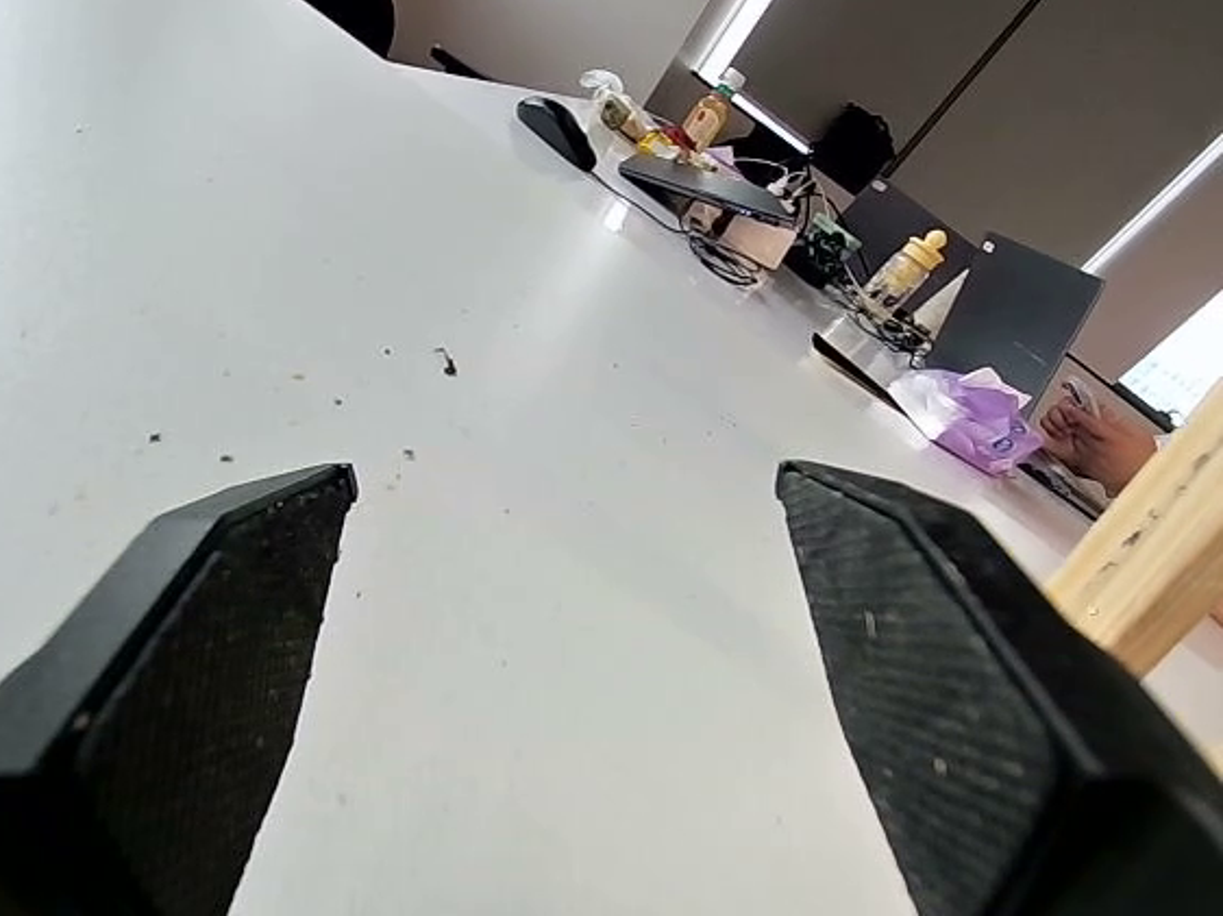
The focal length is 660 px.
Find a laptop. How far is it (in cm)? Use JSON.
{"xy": [1021, 307], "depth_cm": 91.5}
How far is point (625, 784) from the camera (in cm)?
14.1
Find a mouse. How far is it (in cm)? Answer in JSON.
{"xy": [542, 116], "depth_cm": 68.8}
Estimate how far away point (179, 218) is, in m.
0.21
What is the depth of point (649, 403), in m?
0.31
